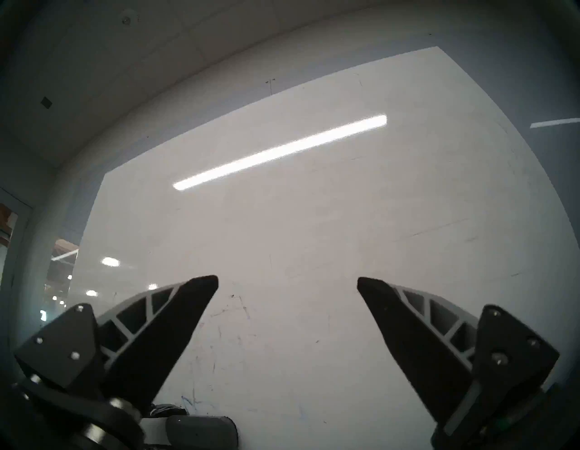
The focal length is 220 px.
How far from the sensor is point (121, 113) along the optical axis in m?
1.86

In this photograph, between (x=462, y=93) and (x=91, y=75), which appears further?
(x=91, y=75)

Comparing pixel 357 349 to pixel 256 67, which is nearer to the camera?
pixel 357 349

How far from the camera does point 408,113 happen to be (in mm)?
407

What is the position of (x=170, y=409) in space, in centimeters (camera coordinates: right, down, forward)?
(-18.9, 30.9, 29.4)

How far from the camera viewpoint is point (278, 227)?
0.40m

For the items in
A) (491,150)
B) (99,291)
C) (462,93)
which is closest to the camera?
(491,150)

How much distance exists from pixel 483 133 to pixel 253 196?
44.8 cm

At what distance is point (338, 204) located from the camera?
376 mm

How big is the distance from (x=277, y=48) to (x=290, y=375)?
1774mm

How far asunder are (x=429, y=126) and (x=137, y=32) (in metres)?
2.01

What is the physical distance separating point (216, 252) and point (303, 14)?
5.792ft

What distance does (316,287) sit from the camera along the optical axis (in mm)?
329

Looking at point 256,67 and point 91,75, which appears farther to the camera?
point 91,75

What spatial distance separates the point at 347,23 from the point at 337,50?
0.39 meters

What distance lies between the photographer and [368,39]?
1108 millimetres

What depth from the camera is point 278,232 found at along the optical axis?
0.39 metres

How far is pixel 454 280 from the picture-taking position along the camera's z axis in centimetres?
26.5

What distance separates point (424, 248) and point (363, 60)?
1.15m

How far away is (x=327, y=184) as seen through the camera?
0.40 meters

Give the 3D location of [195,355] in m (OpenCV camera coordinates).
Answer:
(-0.154, 0.229, 0.344)

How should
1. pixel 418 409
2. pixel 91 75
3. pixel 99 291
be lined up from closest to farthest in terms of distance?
1. pixel 418 409
2. pixel 99 291
3. pixel 91 75

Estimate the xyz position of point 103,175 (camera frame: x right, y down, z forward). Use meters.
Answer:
(-1.463, -0.357, 1.562)
